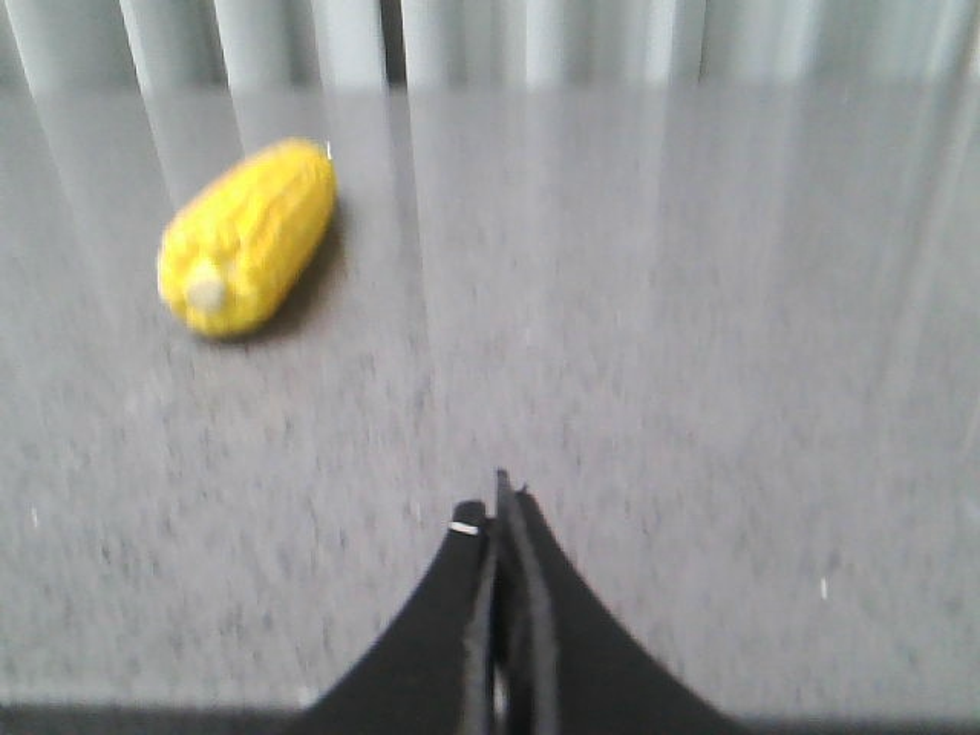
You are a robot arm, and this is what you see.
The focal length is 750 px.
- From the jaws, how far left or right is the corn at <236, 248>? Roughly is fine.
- left: 0.10 m
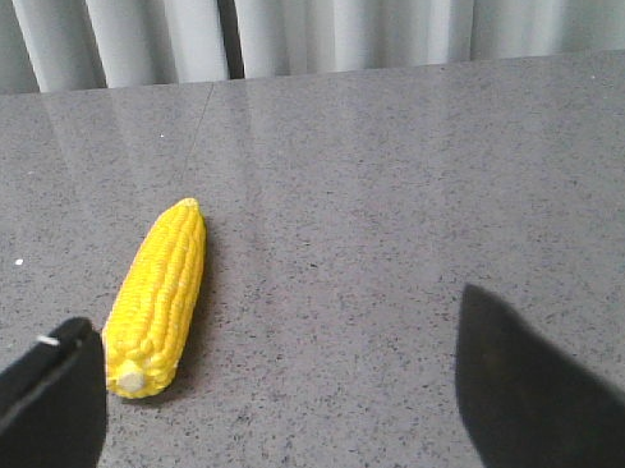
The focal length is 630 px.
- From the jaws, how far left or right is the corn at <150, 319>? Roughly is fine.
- left: 0.07 m
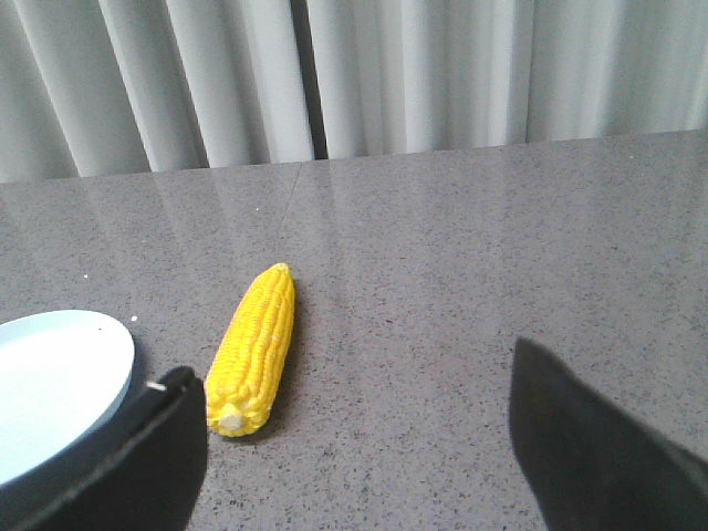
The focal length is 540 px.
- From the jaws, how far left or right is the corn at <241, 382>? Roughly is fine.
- left: 0.07 m
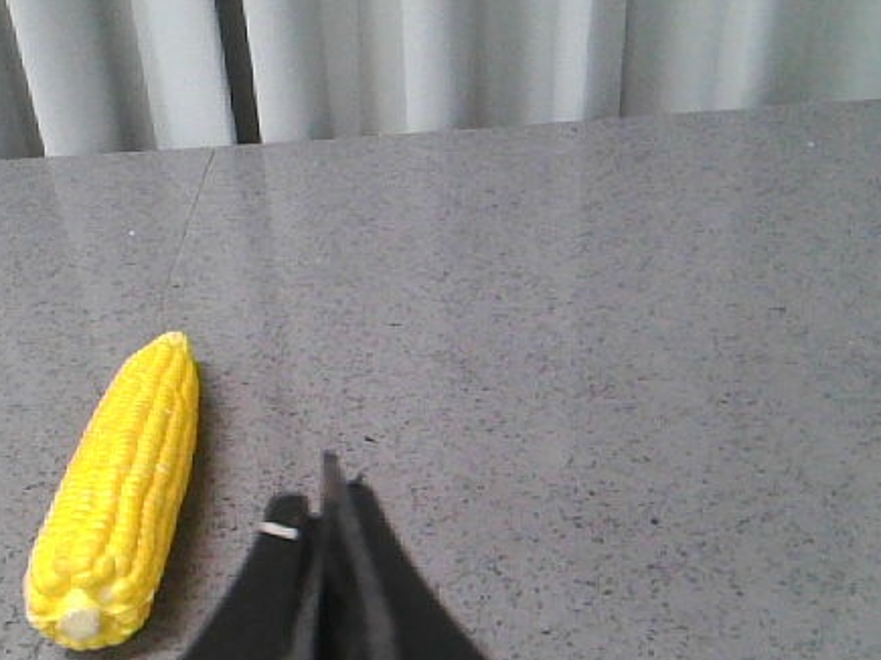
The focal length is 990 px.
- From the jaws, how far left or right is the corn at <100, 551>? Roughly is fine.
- left: 0.08 m
